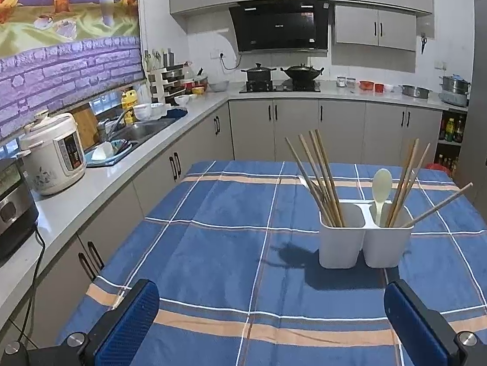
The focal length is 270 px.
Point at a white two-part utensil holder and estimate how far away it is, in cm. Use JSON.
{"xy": [383, 246], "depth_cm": 39.6}
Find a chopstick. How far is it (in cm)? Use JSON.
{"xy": [414, 221], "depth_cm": 37.7}
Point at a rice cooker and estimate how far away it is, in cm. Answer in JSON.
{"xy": [51, 152], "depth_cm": 69.5}
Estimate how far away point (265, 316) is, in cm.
36.0
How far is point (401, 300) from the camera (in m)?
0.09
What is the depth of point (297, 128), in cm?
227.9
